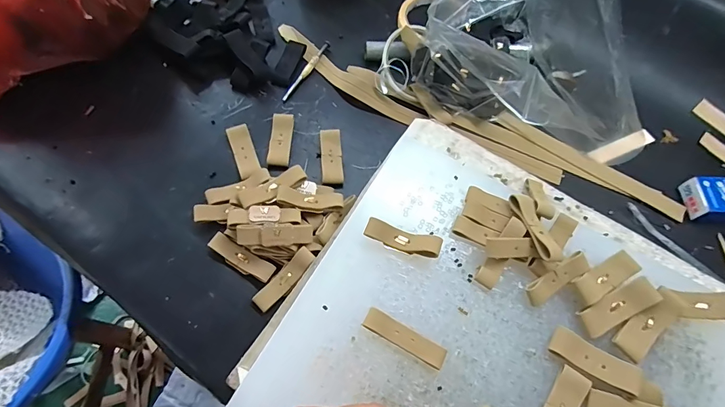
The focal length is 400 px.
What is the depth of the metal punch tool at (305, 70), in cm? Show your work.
Edge pixels: (328, 42), (284, 102)
Real size across the line of sight ≈ 8.4 cm
Size in the image = √((328 - 284)² + (102 - 42)²) = 74 px
Depth = focal length × real size / size in the image = 400 × 8.4 / 74 = 45.4 cm
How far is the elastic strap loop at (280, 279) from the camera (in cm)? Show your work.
Edge pixels: (311, 252), (258, 307)
Real size across the line of sight ≈ 6.4 cm
Size in the image = √((311 - 258)² + (307 - 252)²) = 76 px
Depth = focal length × real size / size in the image = 400 × 6.4 / 76 = 33.7 cm
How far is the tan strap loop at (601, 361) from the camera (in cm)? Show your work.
Edge pixels: (551, 337), (641, 386)
Real size across the line of sight ≈ 7.2 cm
Size in the image = √((641 - 551)² + (386 - 337)²) = 102 px
Depth = focal length × real size / size in the image = 400 × 7.2 / 102 = 28.2 cm
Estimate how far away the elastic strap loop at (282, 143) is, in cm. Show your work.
Edge pixels: (284, 113), (277, 166)
Real size across the line of sight ≈ 5.4 cm
Size in the image = √((284 - 277)² + (166 - 113)²) = 53 px
Depth = focal length × real size / size in the image = 400 × 5.4 / 53 = 40.8 cm
